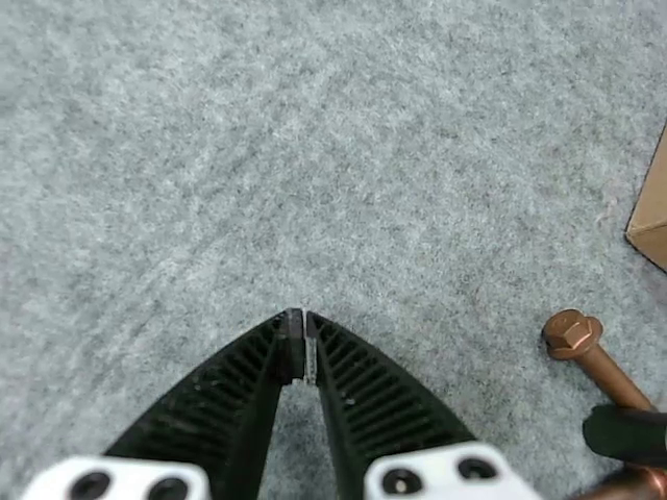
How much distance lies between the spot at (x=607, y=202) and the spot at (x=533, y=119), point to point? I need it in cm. Around 4.4 centimetres.
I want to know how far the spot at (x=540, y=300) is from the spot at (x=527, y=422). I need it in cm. Around 4.3 centimetres.
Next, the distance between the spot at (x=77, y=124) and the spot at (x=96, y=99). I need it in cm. Around 1.1 centimetres.
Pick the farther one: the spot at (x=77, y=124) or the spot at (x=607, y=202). The spot at (x=607, y=202).
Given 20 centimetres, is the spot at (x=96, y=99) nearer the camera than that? Yep.
